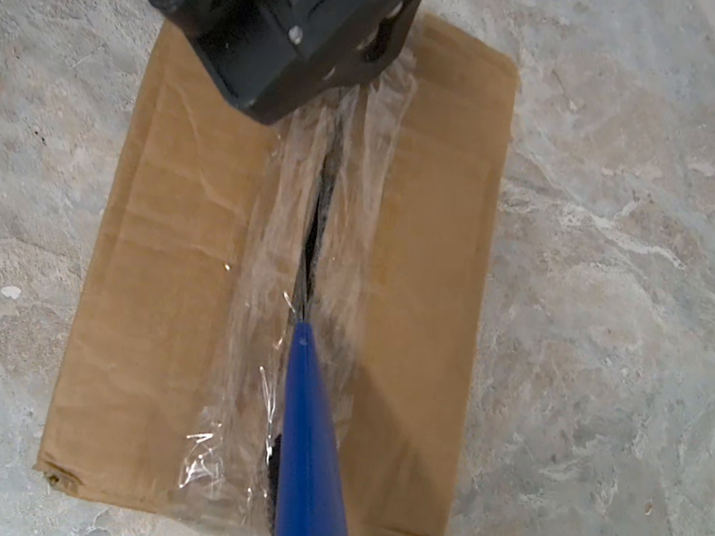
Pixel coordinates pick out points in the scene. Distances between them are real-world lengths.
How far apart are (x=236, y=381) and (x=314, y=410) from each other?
0.061 metres

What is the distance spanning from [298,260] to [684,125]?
453 millimetres

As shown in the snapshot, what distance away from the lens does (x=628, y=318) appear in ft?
1.454

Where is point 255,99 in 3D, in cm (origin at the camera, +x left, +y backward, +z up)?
(2.5, -13.5, 3.6)

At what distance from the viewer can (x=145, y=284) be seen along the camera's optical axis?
0.524ft

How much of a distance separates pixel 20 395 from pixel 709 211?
1.731 feet

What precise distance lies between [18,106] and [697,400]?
507 mm

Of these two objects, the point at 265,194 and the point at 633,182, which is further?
the point at 633,182

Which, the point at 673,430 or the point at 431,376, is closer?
the point at 431,376

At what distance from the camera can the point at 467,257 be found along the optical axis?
0.205 meters

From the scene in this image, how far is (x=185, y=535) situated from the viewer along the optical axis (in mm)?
286

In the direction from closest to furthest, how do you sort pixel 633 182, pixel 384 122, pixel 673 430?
pixel 384 122 → pixel 673 430 → pixel 633 182

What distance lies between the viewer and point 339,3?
0.135 metres

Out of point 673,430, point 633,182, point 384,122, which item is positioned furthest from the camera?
point 633,182

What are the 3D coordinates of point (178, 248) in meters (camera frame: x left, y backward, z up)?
(0.055, -0.166, 0.005)

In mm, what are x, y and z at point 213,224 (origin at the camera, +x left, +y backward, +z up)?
(46, -172, 12)

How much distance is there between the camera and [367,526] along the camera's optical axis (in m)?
0.165

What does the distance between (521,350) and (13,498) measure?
1.071 ft

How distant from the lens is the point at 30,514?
0.260 m

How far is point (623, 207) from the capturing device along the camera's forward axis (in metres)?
0.466

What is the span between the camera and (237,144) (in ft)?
0.594

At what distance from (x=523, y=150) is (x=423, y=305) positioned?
28.0cm

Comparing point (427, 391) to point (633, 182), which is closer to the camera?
point (427, 391)
